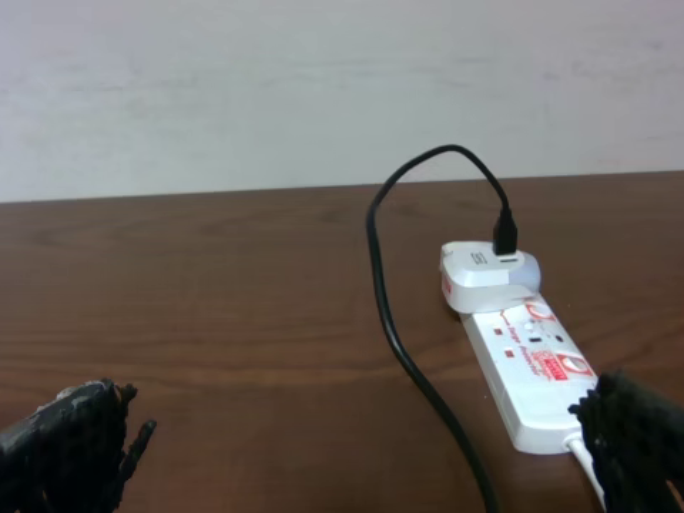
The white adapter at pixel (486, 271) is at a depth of 0.330 meters.
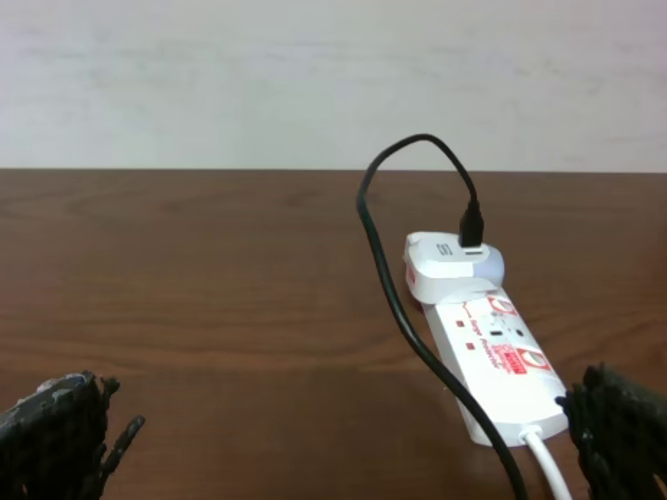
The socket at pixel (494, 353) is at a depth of 0.303 meters.
